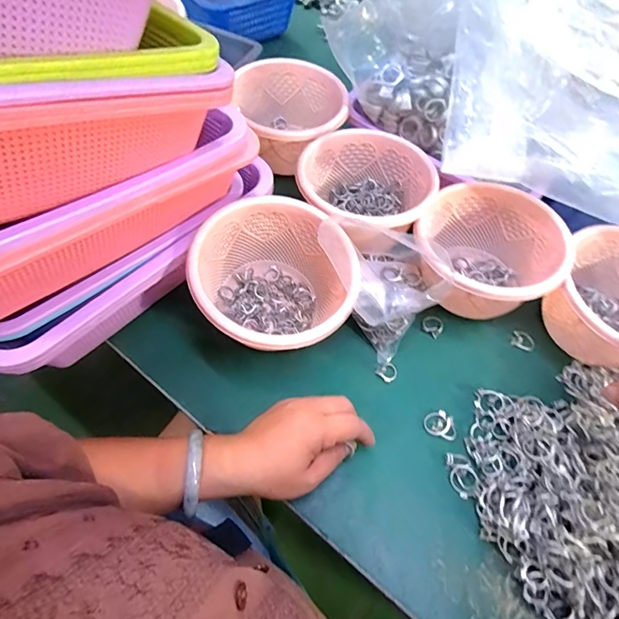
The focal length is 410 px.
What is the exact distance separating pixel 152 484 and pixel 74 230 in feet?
0.624

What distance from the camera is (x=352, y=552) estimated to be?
1.100ft

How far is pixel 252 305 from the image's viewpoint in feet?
1.403

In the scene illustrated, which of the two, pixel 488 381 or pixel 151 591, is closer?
pixel 151 591

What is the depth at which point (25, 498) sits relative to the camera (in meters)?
0.222

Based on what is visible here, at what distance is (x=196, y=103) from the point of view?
27.5 centimetres

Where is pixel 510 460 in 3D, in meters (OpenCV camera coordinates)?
(0.184, 0.138, 0.371)

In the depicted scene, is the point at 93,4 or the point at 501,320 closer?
the point at 93,4

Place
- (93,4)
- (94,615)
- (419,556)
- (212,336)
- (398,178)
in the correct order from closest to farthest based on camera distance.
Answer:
(94,615), (93,4), (419,556), (212,336), (398,178)

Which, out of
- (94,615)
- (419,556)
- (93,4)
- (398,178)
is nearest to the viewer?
(94,615)

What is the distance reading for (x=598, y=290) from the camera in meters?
0.464

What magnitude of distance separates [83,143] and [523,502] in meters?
0.415

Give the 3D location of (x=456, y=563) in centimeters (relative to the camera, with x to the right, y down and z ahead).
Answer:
(12.1, 20.9, 33.6)

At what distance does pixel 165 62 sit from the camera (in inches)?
9.90

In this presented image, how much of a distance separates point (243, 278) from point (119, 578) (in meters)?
0.287

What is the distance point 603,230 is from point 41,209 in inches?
19.60

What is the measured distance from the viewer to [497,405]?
1.299ft

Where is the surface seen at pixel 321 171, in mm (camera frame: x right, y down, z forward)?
(15, -163, 483)

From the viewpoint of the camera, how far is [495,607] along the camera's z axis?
321 mm

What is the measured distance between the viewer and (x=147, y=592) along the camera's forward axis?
7.50 inches

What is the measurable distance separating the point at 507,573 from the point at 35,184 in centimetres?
44.5

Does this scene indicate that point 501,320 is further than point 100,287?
Yes

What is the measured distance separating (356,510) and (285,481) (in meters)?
0.078
